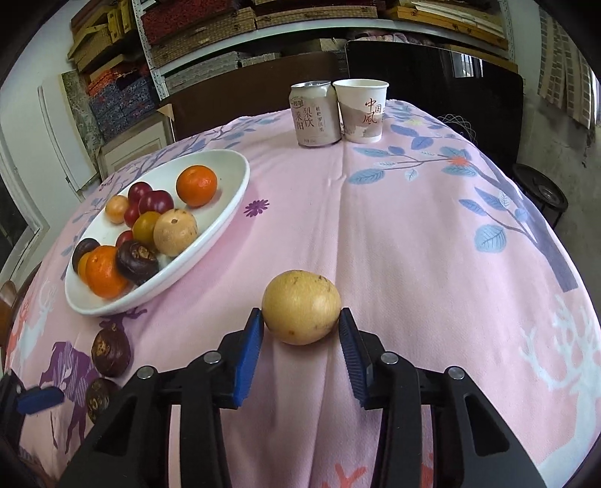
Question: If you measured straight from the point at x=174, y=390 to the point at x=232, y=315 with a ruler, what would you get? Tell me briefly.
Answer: It's about 82 millimetres.

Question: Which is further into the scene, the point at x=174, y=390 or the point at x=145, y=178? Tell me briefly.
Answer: That's the point at x=145, y=178.

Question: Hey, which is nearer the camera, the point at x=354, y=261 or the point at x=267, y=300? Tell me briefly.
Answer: I'd say the point at x=267, y=300.

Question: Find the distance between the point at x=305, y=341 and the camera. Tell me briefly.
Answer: Around 111 millimetres.

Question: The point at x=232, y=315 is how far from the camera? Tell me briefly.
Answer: It's roughly 145 millimetres from the lens.

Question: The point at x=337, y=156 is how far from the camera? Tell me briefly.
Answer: I'd estimate 259 millimetres.

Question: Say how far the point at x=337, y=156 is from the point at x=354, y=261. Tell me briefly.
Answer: About 164 millimetres.

